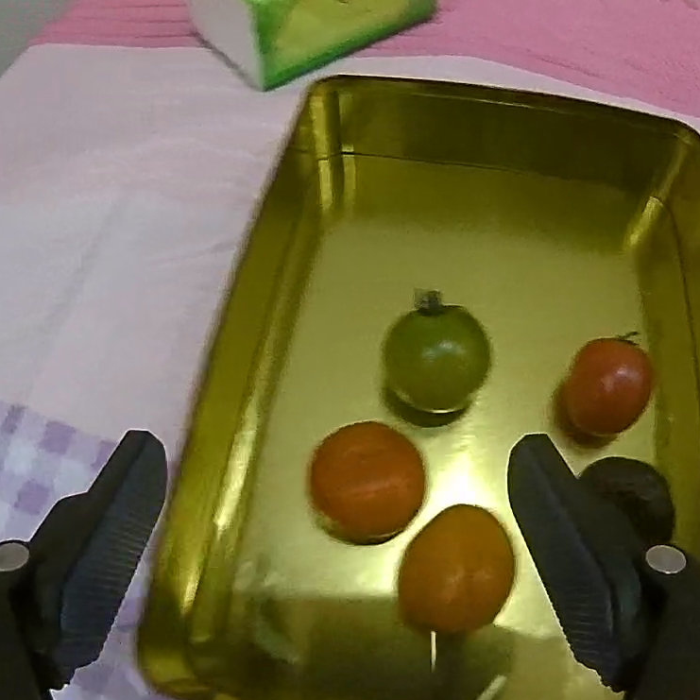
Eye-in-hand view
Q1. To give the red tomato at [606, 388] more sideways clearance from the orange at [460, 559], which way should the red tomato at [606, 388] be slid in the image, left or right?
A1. right

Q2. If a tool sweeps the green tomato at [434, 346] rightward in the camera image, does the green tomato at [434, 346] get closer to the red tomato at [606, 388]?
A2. yes

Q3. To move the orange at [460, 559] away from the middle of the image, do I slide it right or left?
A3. right

